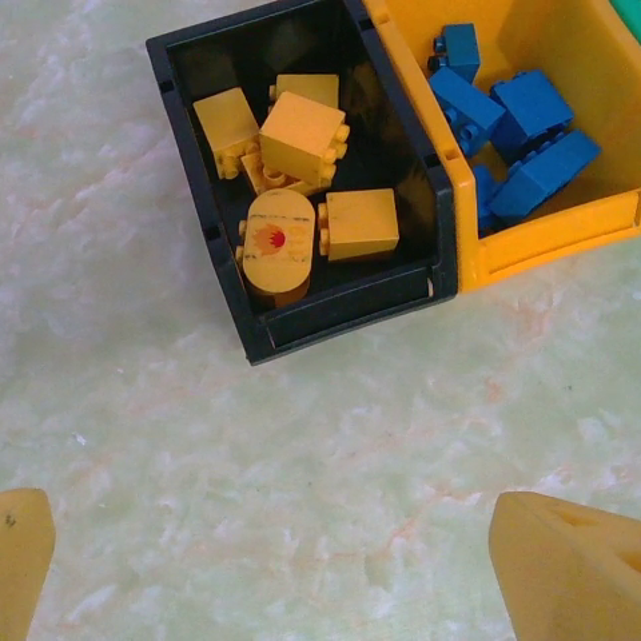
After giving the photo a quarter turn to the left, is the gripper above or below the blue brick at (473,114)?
Below

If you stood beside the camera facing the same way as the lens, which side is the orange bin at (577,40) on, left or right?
Right

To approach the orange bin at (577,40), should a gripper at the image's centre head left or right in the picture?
Right

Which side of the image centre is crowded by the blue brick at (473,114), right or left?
Right

